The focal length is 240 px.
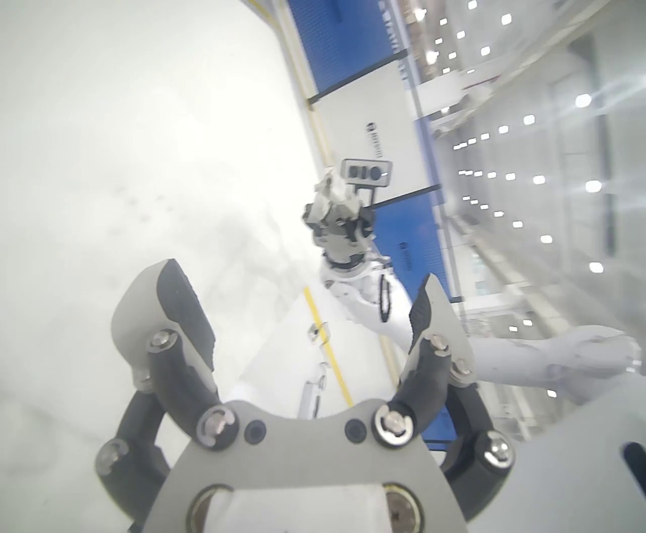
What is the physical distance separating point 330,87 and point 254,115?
2.686 metres

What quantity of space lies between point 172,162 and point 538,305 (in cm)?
638.2

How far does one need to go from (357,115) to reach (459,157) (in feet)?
13.673

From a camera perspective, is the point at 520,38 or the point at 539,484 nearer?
the point at 539,484

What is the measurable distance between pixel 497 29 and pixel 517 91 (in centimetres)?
117.6

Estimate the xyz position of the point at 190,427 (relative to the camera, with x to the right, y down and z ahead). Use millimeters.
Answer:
(-33, 43, 63)

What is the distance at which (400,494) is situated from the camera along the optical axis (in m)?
0.048

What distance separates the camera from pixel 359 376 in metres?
2.427

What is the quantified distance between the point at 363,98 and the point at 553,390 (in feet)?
9.425

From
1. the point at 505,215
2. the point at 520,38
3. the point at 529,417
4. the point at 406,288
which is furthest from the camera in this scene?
the point at 505,215

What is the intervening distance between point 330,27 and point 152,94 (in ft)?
9.987

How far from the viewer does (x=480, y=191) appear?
5.549 metres

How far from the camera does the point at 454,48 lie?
13.582ft

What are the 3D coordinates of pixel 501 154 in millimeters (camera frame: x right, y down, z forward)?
(4132, -2447, 5074)

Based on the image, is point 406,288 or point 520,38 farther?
point 520,38

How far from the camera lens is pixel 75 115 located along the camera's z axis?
0.176 meters

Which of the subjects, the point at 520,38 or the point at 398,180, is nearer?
the point at 398,180

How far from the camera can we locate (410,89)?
231.6 cm

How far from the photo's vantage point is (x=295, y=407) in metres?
1.400

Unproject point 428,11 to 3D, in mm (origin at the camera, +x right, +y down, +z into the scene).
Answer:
(2005, -4439, 3831)

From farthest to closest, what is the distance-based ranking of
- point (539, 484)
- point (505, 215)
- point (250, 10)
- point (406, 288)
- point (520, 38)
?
point (505, 215), point (520, 38), point (406, 288), point (250, 10), point (539, 484)

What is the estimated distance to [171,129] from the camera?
0.853 ft

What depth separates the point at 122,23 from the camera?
219mm
